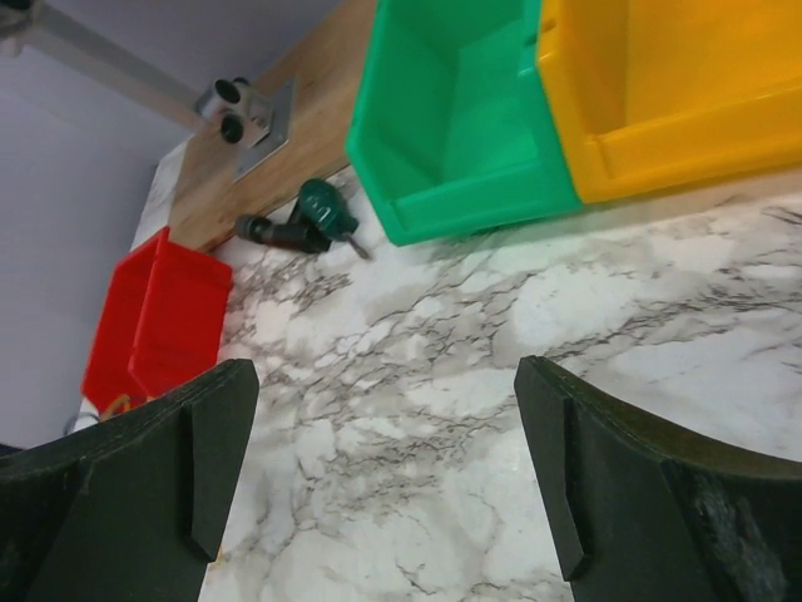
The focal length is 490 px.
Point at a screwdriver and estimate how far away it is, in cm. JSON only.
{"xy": [321, 201], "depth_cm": 38.4}
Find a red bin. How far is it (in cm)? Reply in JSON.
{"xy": [157, 337], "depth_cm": 43.5}
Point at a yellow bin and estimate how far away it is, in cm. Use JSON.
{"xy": [672, 93], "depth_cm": 24.1}
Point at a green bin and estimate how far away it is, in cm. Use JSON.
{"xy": [455, 153], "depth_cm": 33.3}
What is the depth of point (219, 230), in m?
0.533
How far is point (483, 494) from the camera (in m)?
0.245
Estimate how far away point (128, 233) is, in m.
0.834
